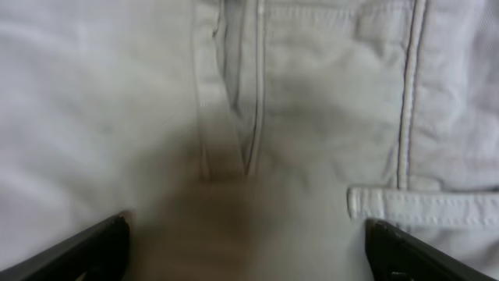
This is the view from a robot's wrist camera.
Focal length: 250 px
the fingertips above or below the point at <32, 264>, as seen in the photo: above
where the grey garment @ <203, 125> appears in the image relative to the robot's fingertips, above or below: above
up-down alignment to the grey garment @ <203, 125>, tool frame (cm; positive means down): -3.2
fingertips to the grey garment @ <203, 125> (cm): 4.5
